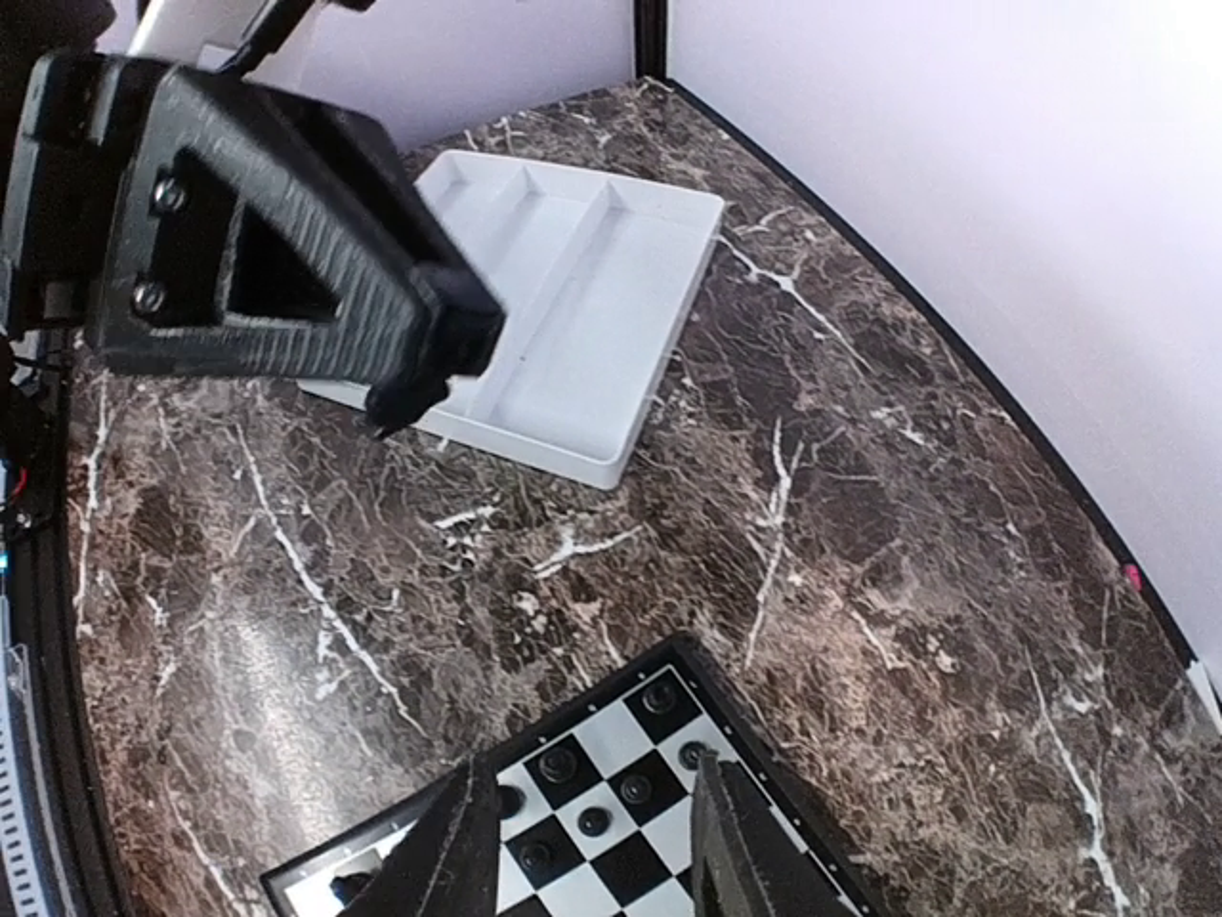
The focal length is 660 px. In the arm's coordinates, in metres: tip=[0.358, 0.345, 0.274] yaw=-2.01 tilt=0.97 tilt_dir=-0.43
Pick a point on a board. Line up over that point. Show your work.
Board: at (634, 734)
Where the gripper would land: (606, 802)
Error right in the picture ≈ 0.015 m
Error up in the picture ≈ 0.037 m
Picture right, in the arm's axes = (cos(yaw), sin(yaw)) = (cos(-2.01), sin(-2.01)) = (-0.425, -0.905)
Picture up, in the arm's axes = (-sin(yaw), cos(yaw)) = (0.905, -0.425)
Move = error right × picture right + error up × picture up = 0.015 × (-0.425, -0.905) + 0.037 × (0.905, -0.425) = (0.027, -0.029) m
Goal = tip + move = (0.358, 0.345) + (0.027, -0.029) = (0.385, 0.316) m
Distance to move = √(0.027² + (-0.029)²) = 0.040 m
Already lined up (within 0.02 m)? 0.040 ≥ 0.02, so no
